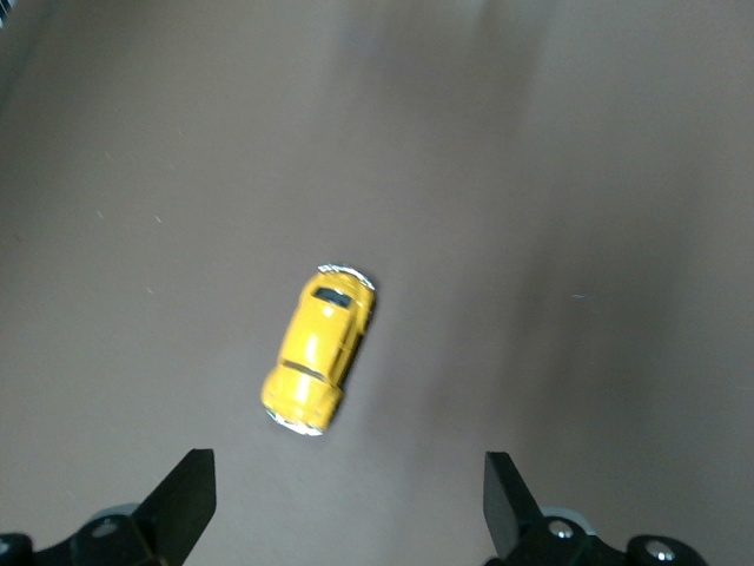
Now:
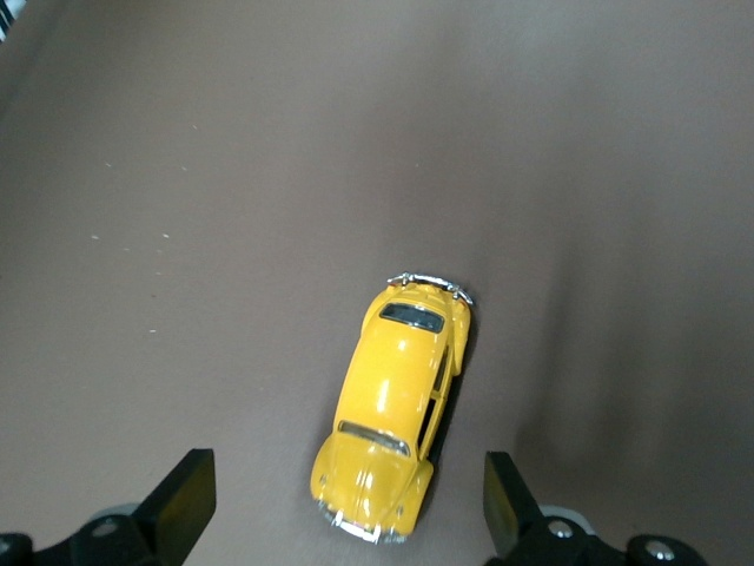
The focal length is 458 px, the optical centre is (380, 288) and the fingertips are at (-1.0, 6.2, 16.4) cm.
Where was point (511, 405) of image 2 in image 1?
[395, 355]
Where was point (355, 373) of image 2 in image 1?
[292, 330]
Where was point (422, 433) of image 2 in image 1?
[335, 369]
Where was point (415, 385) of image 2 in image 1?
[331, 341]
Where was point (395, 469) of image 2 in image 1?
[316, 390]
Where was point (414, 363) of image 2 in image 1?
[331, 328]
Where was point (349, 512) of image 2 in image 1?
[285, 415]
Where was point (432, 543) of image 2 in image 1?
[339, 435]
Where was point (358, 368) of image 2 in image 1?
[295, 327]
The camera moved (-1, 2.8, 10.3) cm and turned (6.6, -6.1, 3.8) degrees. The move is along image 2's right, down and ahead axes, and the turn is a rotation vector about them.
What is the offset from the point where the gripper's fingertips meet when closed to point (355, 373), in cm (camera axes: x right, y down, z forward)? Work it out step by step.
In image 1: (292, 330)
Lens distortion: small
With the camera's turn undone = (292, 330) rotated by (-6.6, 6.1, -3.8) degrees = (345, 387)
Disparity in y = 387 - 373 = 14 px
Pixels from centre = 387 - 288 = 99 px
Depth = (focal length * move down - pixels from centre * move ahead) / disparity = (458 * 2.8 - 99 * 10.3) / 14 = (1282.4 - 1019.7) / 14 = 262.7 / 14 = 18.8 cm
Right of the camera = (x - centre x) * depth / focal length = (355 - 380) * 18.8 / 458 = -1.0 cm
Down from the camera = (y - centre y) * depth / focal length = (373 - 288) * 18.8 / 458 = 3.5 cm
From the fingertips = (right, down, depth) - fingertips = (-1.0, 3.5, 18.8) - (-1.0, 6.2, 16.4) = (0.0, -2.7, 2.4) cm
Would the fingertips close on that exact spot? no
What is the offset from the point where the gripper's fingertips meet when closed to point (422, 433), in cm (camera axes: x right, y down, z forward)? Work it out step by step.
In image 1: (335, 369)
Lens distortion: small
With the camera's turn undone = (335, 369) rotated by (-6.6, 6.1, -3.8) degrees = (391, 426)
Disparity in x = 391 - 422 = -31 px
Pixels from centre = 391 - 380 = 11 px
Depth = (focal length * move right - pixels from centre * move ahead) / disparity = (458 * (-1) - 11 * 10.3) / (-31) = (-458 - 113.3) / (-31) = -571.3 / (-31) = 18.4 cm
Right of the camera = (x - centre x) * depth / focal length = (422 - 380) * 18.4 / 458 = 1.7 cm
Down from the camera = (y - centre y) * depth / focal length = (433 - 288) * 18.4 / 458 = 5.8 cm
From the fingertips = (right, down, depth) - fingertips = (1.7, 5.8, 18.4) - (-1.0, 6.2, 16.4) = (2.7, -0.4, 2.0) cm
Would the fingertips close on that exact spot? no
